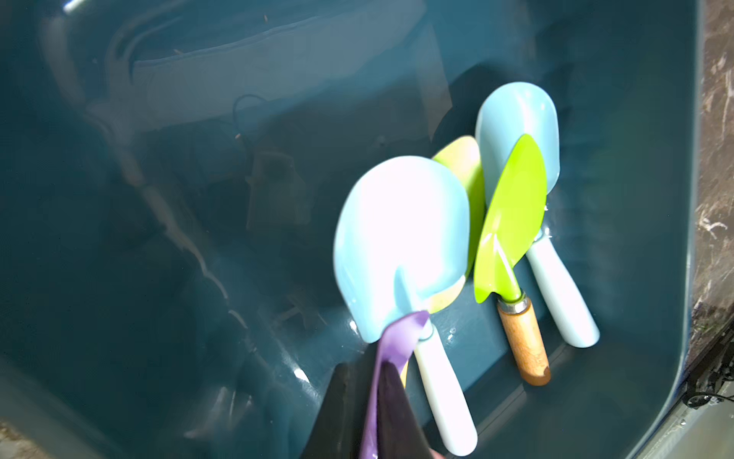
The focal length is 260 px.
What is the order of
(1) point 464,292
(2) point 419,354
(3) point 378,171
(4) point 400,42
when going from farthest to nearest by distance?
(1) point 464,292 → (2) point 419,354 → (4) point 400,42 → (3) point 378,171

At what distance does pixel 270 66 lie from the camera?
114 mm

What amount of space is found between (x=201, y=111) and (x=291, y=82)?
0.132 ft

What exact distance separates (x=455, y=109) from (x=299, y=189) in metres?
0.099

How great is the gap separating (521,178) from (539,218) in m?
0.048

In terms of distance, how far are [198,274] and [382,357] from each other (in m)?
0.092

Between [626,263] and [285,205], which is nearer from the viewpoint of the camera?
[285,205]

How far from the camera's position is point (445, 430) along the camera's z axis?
165 millimetres

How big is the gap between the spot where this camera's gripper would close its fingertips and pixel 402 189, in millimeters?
71

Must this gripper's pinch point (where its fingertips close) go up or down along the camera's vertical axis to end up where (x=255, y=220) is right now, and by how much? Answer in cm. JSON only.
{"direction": "up", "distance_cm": 5.4}

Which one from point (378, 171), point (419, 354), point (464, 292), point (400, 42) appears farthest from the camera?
point (464, 292)

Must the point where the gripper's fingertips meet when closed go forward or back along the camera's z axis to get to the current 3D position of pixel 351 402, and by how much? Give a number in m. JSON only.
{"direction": "back", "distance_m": 0.019}

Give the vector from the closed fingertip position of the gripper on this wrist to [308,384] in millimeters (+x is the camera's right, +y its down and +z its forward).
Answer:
(-33, 36, 58)

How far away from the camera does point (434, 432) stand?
0.611 ft

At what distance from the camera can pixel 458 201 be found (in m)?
0.126

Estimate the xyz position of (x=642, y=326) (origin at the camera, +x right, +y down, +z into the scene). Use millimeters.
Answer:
(193, 63, 177)

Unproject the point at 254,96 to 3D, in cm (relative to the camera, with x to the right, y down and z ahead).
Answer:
(-4.9, -5.5, 11.4)

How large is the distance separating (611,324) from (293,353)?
9.14 inches

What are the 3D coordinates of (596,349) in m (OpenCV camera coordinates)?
(0.183, 0.088, 0.202)

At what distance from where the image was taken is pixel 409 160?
114 millimetres

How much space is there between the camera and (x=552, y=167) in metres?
0.170

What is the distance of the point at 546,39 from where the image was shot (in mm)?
146

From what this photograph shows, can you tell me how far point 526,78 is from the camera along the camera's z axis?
0.521 ft

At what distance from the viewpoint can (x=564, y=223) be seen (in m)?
0.189

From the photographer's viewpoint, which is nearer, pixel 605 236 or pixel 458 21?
pixel 458 21

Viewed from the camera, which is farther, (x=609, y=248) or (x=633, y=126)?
(x=609, y=248)
